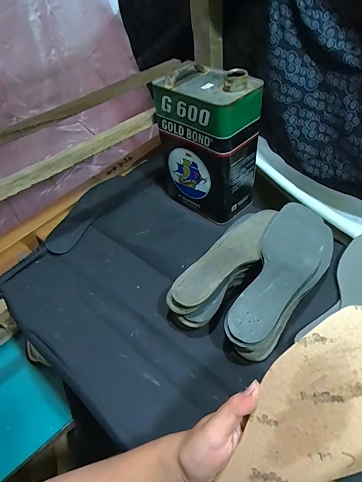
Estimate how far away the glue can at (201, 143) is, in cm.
58.2
